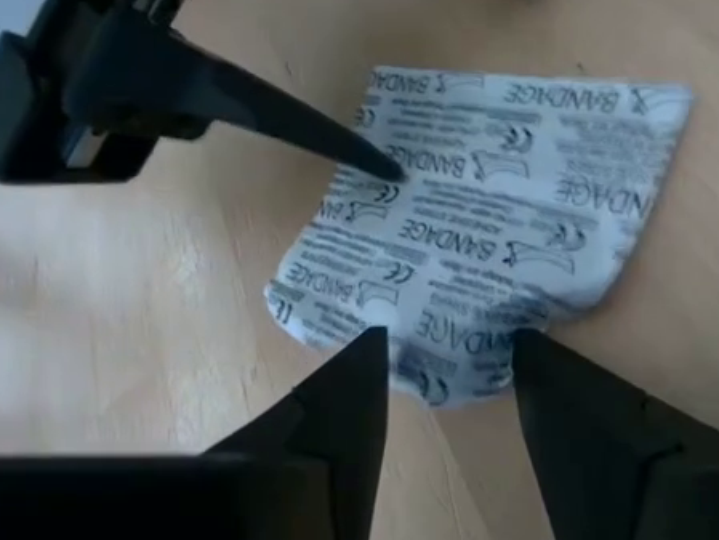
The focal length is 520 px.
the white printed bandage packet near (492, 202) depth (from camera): 10.2 cm
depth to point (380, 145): 12.7 cm
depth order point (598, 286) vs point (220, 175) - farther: Point (220, 175)
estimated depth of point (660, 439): 6.0 cm
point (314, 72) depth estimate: 15.5 cm
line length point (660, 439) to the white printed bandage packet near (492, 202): 5.5 cm
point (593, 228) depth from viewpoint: 8.6 cm
